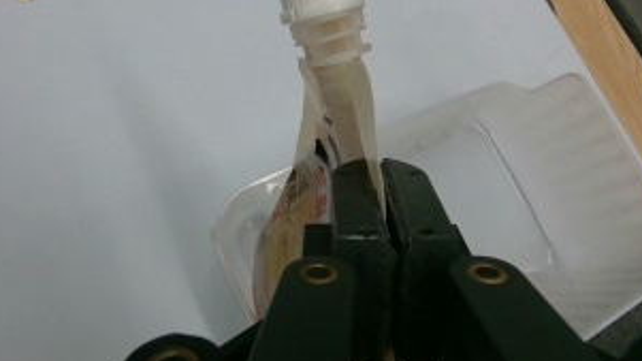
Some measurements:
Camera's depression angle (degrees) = 71
